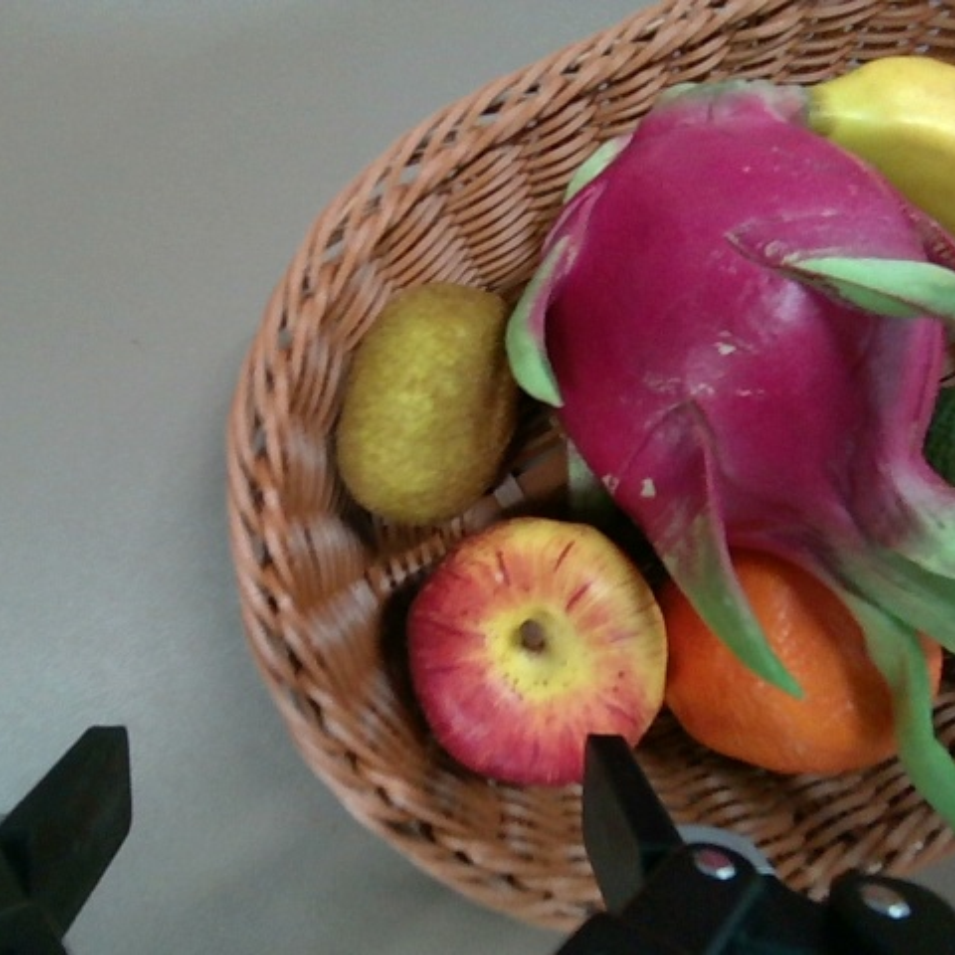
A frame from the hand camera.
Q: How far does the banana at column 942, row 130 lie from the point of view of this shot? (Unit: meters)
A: 0.223 m
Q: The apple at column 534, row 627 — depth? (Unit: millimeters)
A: 196 mm
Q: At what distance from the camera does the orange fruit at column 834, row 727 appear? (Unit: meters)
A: 0.192 m
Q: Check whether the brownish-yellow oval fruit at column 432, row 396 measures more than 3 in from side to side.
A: no
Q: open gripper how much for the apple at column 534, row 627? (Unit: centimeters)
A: 6.5 cm
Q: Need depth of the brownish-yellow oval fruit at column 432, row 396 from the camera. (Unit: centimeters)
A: 20.0 cm
